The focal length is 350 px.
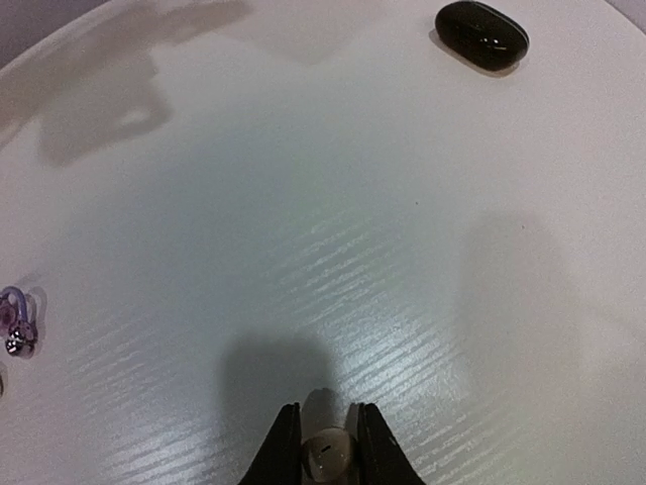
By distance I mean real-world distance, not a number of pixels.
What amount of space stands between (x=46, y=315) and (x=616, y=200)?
0.892 feet

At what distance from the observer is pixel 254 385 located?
0.342ft

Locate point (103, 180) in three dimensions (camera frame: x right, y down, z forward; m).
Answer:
(-0.106, -0.029, 0.140)

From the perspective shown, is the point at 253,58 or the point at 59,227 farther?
the point at 253,58

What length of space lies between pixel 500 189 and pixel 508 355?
6.8cm

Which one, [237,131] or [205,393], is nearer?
[205,393]

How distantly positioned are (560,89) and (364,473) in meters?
0.217

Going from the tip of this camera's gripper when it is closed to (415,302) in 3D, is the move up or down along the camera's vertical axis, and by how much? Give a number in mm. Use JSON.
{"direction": "up", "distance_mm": 32}

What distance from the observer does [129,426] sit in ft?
0.319

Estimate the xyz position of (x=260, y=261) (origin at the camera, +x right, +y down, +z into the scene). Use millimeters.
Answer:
(-23, 7, 122)

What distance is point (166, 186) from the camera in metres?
0.136

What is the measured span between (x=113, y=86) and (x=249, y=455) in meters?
0.208

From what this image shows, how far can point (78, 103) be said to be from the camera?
0.547 ft

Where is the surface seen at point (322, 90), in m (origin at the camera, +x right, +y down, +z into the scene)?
(-0.001, -0.073, 0.155)

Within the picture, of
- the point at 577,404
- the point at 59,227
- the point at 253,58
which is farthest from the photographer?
the point at 253,58

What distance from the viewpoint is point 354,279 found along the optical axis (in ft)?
0.387

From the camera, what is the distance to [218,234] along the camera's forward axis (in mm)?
126

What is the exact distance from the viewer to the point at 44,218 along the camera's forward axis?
133 millimetres

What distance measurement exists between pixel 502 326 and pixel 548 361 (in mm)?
24

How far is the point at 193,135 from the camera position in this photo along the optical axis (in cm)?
14.7

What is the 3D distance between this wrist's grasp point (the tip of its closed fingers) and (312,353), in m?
0.023

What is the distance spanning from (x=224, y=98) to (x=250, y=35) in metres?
0.058

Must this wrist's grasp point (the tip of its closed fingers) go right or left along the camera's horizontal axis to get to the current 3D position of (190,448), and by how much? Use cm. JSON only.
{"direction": "left", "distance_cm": 4.6}

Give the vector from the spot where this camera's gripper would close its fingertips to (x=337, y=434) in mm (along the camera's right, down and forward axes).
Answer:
(3, 4, -2)

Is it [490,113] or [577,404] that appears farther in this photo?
[490,113]

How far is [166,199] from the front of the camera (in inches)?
5.26

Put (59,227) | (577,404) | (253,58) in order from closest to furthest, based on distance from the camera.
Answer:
(577,404) → (59,227) → (253,58)
